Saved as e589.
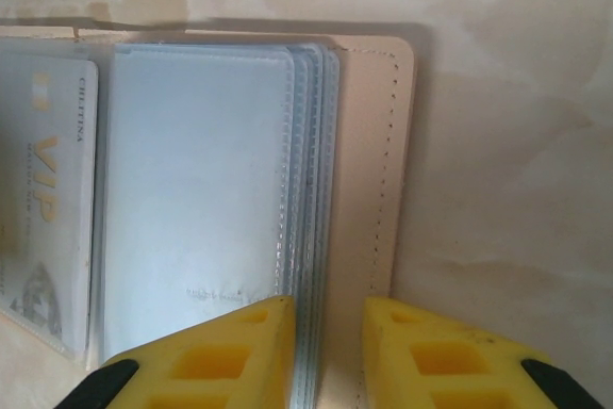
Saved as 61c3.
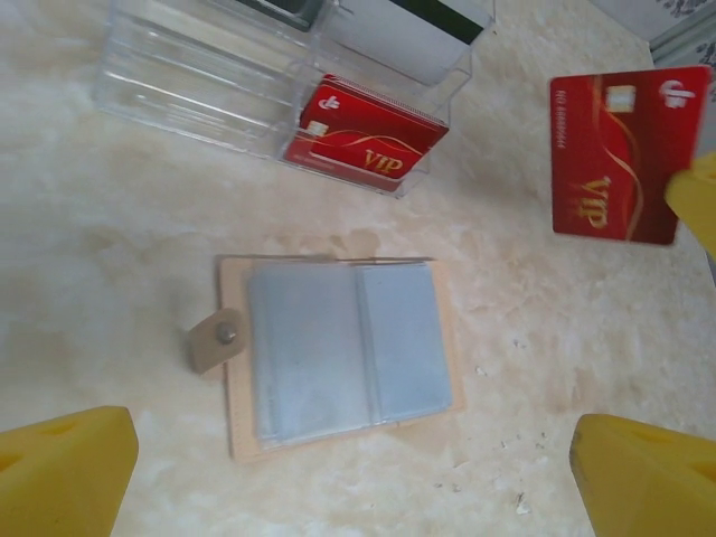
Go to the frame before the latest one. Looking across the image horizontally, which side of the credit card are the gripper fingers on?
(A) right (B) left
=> (A)
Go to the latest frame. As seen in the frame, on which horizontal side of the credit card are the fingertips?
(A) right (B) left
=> (B)
